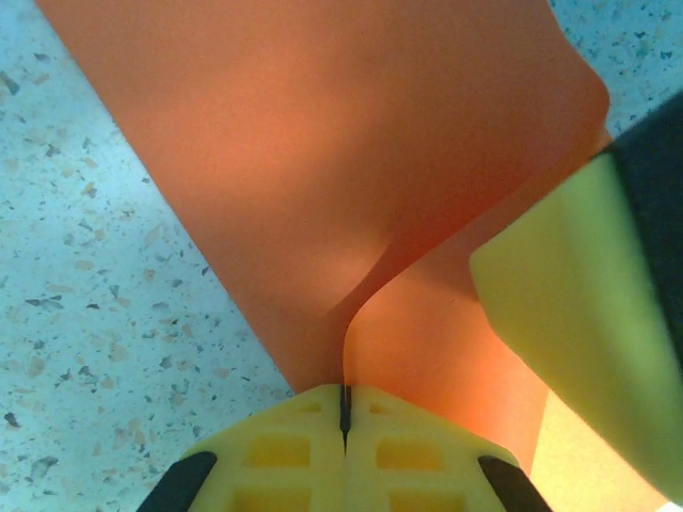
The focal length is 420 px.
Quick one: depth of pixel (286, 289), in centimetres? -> 9.1
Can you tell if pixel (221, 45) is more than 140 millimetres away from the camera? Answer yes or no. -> No
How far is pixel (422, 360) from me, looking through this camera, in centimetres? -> 9.5
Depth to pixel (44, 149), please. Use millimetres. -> 83
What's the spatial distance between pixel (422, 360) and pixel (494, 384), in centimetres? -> 1.9
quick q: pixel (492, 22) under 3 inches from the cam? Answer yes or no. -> No
